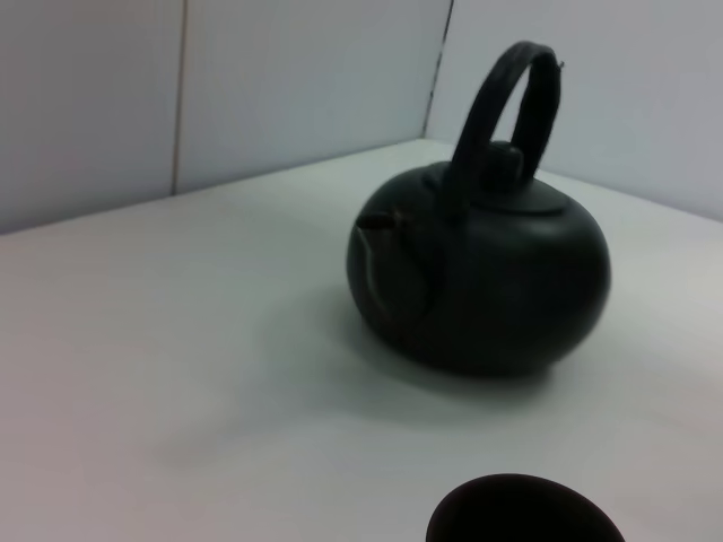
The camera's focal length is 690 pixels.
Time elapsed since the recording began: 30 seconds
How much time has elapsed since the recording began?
30 seconds
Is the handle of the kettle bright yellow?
No, it's black.
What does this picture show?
A dark, rounded kettle with an arched handle sits on a white surface, with a black rounded shape at the bottom edge of the view.
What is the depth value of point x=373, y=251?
Roughly 11.2 inches
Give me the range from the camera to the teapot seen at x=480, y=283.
Roughly 12.0 inches
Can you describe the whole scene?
A dark kettle with a tall arched handle and a short spout stands on a plain white surface. Pale panels with visible seams rise behind it, and a soft shadow falls on the surface nearby. A black rounded shape pokes into view at the bottom edge.
